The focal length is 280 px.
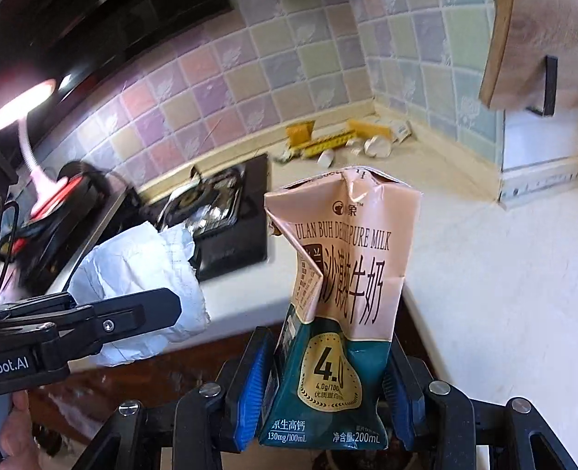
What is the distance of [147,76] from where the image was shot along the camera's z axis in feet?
2.06

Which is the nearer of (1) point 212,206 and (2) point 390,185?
(2) point 390,185

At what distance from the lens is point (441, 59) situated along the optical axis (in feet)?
1.09

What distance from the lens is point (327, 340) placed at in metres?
0.09

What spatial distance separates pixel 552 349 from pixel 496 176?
245mm

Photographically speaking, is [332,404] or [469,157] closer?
[332,404]

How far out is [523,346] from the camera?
0.16 meters

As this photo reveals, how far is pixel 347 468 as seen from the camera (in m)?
0.59

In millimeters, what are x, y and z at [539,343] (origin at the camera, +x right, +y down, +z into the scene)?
(210, 86, 156)

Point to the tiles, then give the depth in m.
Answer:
[311, 42], 0.620 m

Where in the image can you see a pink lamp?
[25, 106]

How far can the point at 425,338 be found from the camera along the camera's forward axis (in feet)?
0.71

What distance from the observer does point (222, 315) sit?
0.32m

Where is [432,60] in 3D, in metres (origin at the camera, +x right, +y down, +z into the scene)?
(0.222, -0.297, 0.361)

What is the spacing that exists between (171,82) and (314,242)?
2.555 ft

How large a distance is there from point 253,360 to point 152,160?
83.6cm

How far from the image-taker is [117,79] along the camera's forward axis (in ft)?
2.02

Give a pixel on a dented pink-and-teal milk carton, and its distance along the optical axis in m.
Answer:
(338, 300), 0.085 m

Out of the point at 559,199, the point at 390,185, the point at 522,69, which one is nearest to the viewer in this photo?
the point at 390,185

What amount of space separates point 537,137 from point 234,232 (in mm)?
467
